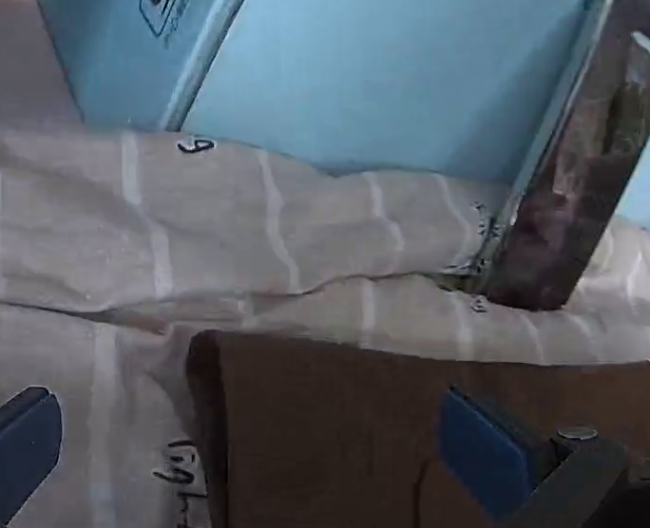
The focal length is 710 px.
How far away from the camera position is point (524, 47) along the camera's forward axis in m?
0.26

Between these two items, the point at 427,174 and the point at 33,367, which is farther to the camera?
the point at 427,174

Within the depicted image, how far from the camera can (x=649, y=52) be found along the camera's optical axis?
0.28 metres

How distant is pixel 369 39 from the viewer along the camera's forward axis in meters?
0.23

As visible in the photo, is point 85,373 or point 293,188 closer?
point 85,373

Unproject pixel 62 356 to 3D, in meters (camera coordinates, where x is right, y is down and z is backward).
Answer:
(-0.064, 0.023, -0.165)

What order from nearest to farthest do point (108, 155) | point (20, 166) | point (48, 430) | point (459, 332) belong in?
point (48, 430) → point (20, 166) → point (108, 155) → point (459, 332)

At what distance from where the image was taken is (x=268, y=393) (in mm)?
177

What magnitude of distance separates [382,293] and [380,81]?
2.89 inches

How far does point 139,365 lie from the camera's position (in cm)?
17.6

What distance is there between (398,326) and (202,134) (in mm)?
90

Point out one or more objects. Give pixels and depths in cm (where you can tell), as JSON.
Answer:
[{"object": "printed bedsheet", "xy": [80, 218], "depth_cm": 18.2}, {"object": "brown garment", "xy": [345, 444]}, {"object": "phone", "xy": [582, 161], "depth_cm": 29.2}]

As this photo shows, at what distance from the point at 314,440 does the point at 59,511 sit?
6.6cm

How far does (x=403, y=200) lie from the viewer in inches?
10.56

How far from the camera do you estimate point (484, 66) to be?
0.856ft

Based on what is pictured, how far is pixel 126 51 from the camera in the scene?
0.24 m

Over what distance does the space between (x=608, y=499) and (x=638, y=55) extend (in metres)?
0.25

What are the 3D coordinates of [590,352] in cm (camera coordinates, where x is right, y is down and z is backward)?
(12.1, 4.1, -30.6)
